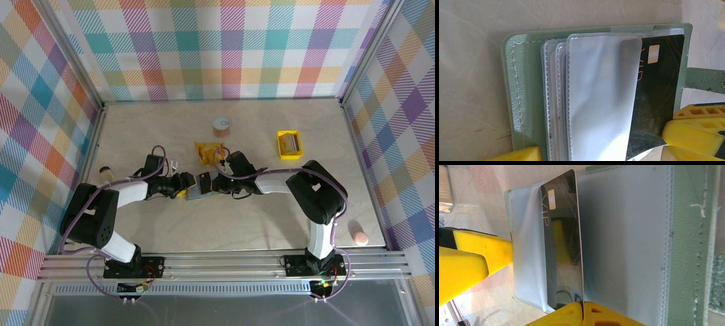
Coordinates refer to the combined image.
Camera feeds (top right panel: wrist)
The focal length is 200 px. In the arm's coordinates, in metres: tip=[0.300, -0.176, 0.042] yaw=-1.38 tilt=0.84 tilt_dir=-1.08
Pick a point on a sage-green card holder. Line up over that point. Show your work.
Sage-green card holder: at (521, 96)
Spot straight below the gripper: (584, 147)
Offset right in the image ≈ -0.026 m
Offset up in the image ≈ 0.031 m
Image right, in the arm's axes = (cos(yaw), sin(yaw)) = (cos(-1.38), sin(-1.38)) = (0.190, -0.982)
Image up, in the arm's axes = (-sin(yaw), cos(yaw)) = (0.982, 0.190)
Move = offset right × image right + offset up × image up = -0.026 × (0.190, -0.982) + 0.031 × (0.982, 0.190) = (0.026, 0.031) m
New position = tip + move = (0.300, -0.176) + (0.026, 0.031) = (0.326, -0.145) m
Length of the move = √(0.026² + 0.031²) = 0.040 m
Already lined up (within 0.02 m)? 0.040 ≥ 0.02, so no
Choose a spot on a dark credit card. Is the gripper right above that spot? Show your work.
Dark credit card: at (659, 86)
Spot straight below the gripper: (584, 147)
Offset right in the image ≈ 0.059 m
Offset up in the image ≈ 0.022 m
Image right, in the arm's axes = (cos(yaw), sin(yaw)) = (cos(-1.38), sin(-1.38)) = (0.190, -0.982)
Image up, in the arm's axes = (-sin(yaw), cos(yaw)) = (0.982, 0.190)
Move = offset right × image right + offset up × image up = 0.059 × (0.190, -0.982) + 0.022 × (0.982, 0.190) = (0.033, -0.054) m
New position = tip + move = (0.300, -0.176) + (0.033, -0.054) = (0.333, -0.230) m
Length of the move = √(0.033² + (-0.054)²) = 0.063 m
Lined up (within 0.02 m)? 0.063 ≥ 0.02, so no
